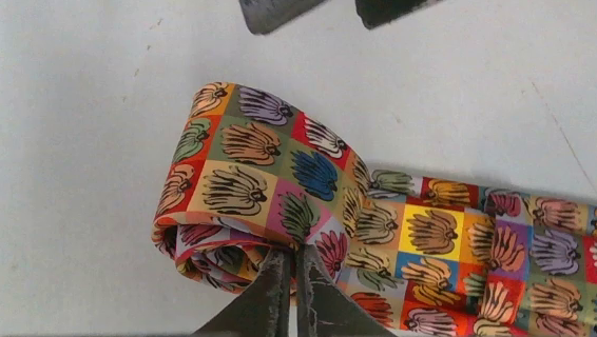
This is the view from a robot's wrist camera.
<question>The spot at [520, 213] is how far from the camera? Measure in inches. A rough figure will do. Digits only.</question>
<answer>7</answer>
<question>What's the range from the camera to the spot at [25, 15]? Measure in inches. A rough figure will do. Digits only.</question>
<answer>10</answer>
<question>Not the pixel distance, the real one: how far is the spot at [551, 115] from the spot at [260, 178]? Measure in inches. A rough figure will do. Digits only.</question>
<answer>6</answer>
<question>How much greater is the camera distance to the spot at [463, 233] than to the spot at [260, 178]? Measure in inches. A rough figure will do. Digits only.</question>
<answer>1</answer>
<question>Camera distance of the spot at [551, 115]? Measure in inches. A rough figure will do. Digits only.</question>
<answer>8</answer>
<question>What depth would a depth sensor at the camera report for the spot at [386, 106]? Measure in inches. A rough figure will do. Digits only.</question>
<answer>8</answer>
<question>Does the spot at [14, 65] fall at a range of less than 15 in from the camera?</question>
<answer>Yes.</answer>
